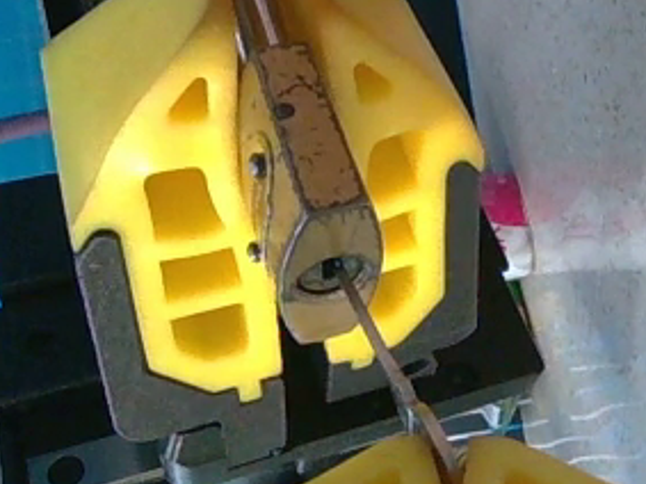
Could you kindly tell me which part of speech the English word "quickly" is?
An adverb.
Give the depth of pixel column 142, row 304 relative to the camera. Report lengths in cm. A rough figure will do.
Approximately 12 centimeters.
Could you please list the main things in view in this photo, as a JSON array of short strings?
["padlock", "thin metal tool in the keyhole", "yellow gripper fingers", "dark grey plates", "translucent plastic sheet or bag"]
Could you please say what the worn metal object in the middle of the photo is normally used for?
It is a padlock, normally used to secure things such as gates, lockers or chains.
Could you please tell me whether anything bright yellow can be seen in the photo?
Yes, there is.
